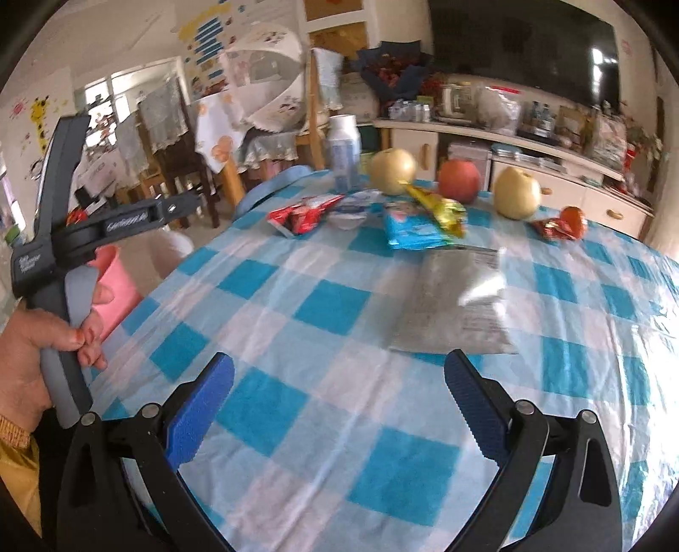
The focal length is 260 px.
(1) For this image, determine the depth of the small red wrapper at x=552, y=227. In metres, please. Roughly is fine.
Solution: around 0.26 m
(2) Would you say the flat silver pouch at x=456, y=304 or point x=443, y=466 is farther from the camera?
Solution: the flat silver pouch at x=456, y=304
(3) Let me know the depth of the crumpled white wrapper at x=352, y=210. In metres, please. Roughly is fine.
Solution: around 0.34 m
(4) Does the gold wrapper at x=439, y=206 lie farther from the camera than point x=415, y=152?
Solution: no
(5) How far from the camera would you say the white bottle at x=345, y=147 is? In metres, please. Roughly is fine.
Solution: around 0.38 m
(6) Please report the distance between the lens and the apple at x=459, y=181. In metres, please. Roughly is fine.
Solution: around 0.35 m
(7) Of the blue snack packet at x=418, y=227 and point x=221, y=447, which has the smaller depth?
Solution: point x=221, y=447
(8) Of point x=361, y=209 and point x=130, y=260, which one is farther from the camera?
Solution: point x=130, y=260
